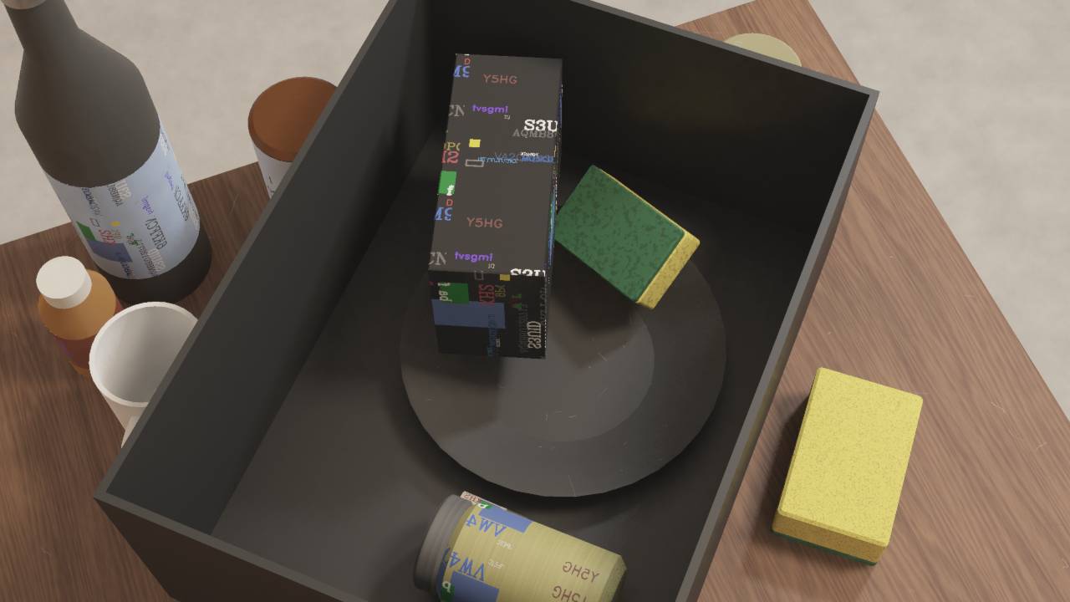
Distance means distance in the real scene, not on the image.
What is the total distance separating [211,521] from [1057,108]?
168.1cm

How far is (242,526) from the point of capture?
3.022 ft

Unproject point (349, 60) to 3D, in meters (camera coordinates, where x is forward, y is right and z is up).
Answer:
(2.269, -0.288, 0.372)

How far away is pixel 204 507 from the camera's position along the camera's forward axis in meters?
0.893

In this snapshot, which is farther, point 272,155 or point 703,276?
point 703,276

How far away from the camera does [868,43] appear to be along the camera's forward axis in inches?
89.35

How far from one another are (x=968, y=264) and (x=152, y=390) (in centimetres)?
55.7

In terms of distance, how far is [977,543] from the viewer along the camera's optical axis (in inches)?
35.87

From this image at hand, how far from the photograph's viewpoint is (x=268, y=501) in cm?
92.9

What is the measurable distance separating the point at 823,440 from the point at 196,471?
0.379 metres

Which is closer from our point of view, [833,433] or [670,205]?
[833,433]

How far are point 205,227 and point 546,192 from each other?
288 millimetres

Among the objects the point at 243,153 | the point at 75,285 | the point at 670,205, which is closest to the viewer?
the point at 75,285

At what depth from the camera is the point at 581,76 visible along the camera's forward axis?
0.968 metres

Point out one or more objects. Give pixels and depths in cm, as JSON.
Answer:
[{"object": "bottle", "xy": [74, 307], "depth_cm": 90.8}]

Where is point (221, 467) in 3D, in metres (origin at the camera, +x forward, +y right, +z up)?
(0.896, -0.192, -0.102)

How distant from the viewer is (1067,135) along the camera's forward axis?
7.154 feet

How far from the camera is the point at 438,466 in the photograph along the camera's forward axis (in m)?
0.938
